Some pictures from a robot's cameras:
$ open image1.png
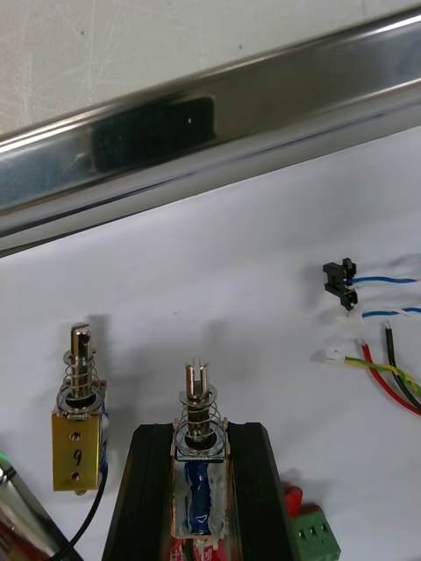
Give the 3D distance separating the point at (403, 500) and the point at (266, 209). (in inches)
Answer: About 5.8 in.
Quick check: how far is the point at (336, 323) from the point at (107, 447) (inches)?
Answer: About 3.5 in.
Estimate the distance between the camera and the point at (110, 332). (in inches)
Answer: About 4.1 in.
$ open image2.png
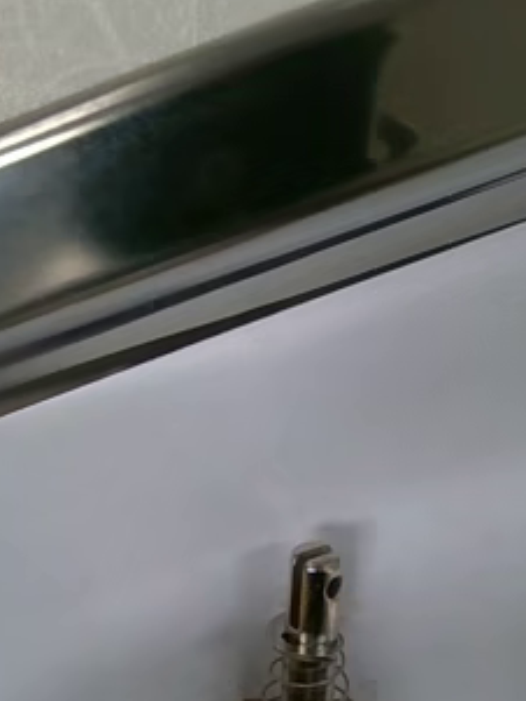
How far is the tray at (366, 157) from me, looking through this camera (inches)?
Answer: About 2.4 in.
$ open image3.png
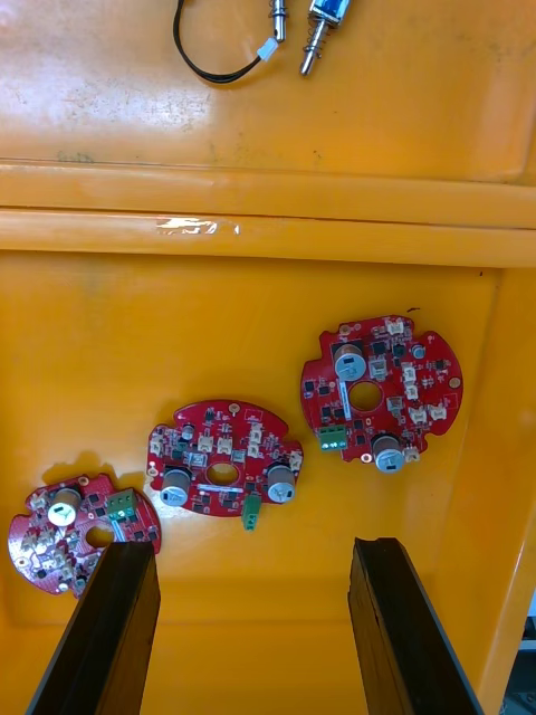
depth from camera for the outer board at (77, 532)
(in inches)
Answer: About 10.8 in.
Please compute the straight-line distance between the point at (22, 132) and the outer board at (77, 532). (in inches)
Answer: About 9.0 in.
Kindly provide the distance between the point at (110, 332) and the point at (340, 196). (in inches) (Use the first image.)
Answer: About 3.1 in.
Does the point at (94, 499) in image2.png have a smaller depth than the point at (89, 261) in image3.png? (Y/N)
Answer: Y.
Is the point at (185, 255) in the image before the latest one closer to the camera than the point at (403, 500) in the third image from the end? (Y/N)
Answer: Y.
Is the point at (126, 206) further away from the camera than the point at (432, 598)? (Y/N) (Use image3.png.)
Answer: N.
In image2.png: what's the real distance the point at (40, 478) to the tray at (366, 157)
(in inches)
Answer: About 2.1 in.
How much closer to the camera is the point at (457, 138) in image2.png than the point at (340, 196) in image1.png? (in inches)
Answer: 1.5 in.
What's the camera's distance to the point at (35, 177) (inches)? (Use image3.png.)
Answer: About 6.2 in.
